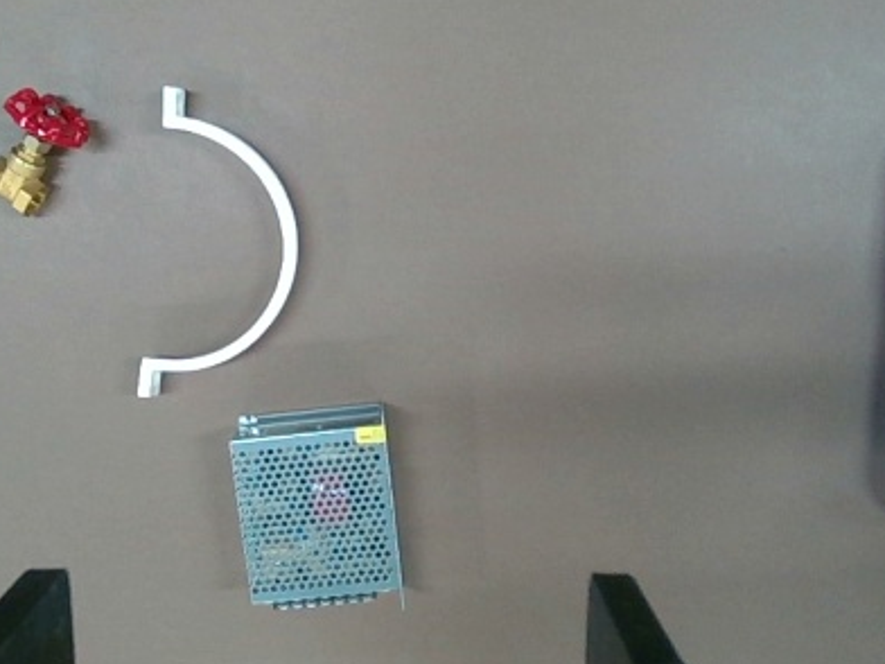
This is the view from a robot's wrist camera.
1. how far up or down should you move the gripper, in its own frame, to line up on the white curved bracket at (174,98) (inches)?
Move 5.8 in up.
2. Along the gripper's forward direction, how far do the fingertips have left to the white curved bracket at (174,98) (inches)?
15.4 in forward.
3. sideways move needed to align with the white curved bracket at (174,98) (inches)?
4.7 in left, approximately.
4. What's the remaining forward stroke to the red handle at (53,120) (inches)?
I'd say 14.8 in.
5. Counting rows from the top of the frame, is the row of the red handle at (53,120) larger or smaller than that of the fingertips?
The row number is smaller for the red handle at (53,120).
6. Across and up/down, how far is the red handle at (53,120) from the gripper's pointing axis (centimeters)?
It's 19.0 cm left and 13.2 cm up.
